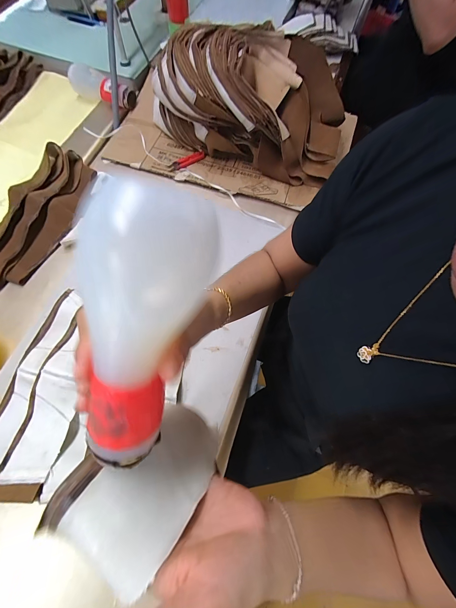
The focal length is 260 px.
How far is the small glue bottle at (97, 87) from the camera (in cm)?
69.9
